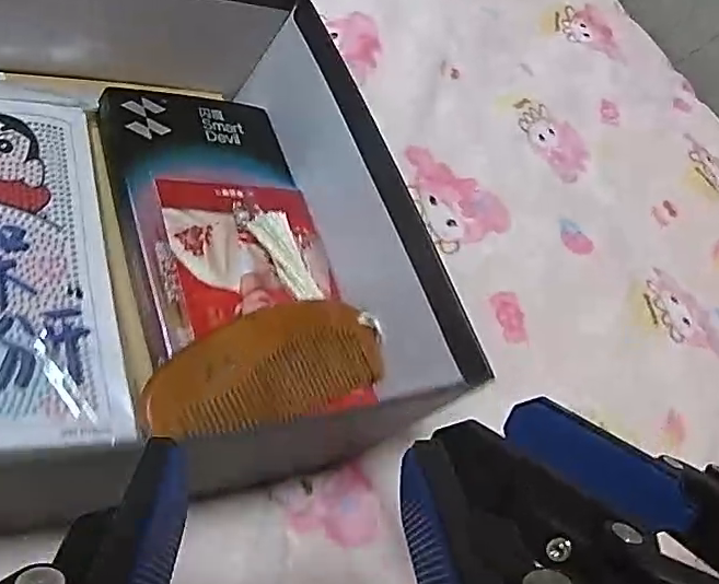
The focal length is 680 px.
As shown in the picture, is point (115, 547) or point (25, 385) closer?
point (115, 547)

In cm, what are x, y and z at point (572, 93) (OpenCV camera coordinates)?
(19.5, -17.7, 56.8)

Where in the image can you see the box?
(31,499)

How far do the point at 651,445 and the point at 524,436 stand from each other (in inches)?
9.17

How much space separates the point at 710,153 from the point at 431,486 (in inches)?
24.14

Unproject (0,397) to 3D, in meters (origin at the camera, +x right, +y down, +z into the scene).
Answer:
(-0.129, 0.039, 0.217)

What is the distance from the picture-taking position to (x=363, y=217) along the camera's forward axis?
0.327 metres

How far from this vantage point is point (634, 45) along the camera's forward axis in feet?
2.129

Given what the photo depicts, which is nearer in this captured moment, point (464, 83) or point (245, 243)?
point (245, 243)

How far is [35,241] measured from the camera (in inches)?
9.96

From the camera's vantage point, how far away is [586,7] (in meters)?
0.651

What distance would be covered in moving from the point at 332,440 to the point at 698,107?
589mm

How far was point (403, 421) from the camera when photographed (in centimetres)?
27.9

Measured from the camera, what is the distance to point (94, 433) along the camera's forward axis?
0.232 meters

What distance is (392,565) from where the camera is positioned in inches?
11.89

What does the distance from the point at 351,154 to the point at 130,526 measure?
26.6cm

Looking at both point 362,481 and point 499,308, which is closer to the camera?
point 362,481

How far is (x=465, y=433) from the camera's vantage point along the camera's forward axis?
0.144 metres
